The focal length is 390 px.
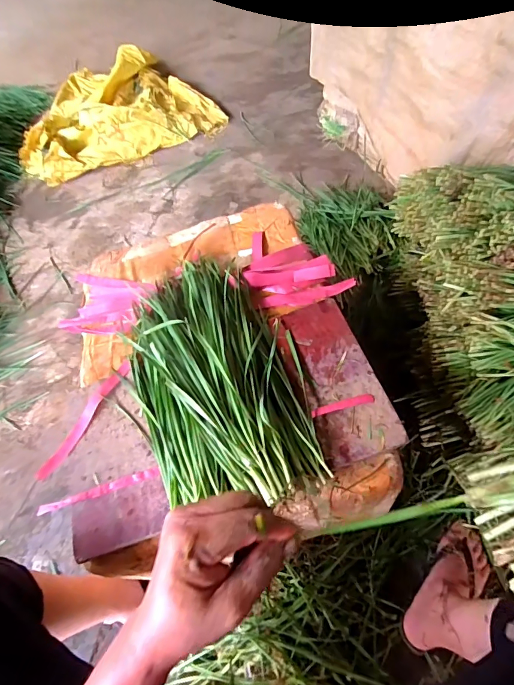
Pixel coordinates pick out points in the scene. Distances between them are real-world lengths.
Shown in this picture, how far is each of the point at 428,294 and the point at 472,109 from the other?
1.121 ft

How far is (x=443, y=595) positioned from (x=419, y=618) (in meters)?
0.059

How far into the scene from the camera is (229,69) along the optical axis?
5.687 ft

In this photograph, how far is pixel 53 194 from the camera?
1435mm

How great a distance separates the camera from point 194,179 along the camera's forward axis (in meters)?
1.367

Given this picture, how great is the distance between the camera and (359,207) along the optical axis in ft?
3.562

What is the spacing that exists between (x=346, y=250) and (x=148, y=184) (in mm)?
799

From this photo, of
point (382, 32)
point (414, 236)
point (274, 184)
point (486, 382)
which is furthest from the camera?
point (274, 184)

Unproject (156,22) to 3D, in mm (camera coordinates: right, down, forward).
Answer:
(-517, -1639, 2017)

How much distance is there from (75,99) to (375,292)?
164.0 centimetres

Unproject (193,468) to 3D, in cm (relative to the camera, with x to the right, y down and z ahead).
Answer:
(-8.0, 15.9, 49.7)

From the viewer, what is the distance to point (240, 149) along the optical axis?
140.8 cm

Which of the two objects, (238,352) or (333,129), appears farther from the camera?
(333,129)

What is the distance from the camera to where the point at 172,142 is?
57.69 inches

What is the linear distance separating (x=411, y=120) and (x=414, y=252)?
309 millimetres

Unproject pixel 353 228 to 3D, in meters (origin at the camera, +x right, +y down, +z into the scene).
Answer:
(0.251, -0.296, 1.021)

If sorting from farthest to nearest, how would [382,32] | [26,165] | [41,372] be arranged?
[26,165], [41,372], [382,32]

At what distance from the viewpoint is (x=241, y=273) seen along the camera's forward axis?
0.674 meters

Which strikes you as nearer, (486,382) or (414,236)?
(486,382)

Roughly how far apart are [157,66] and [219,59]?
0.319 meters

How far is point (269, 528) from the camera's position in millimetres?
245

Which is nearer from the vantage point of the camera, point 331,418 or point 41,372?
point 331,418

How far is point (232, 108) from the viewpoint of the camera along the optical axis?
1.567 metres
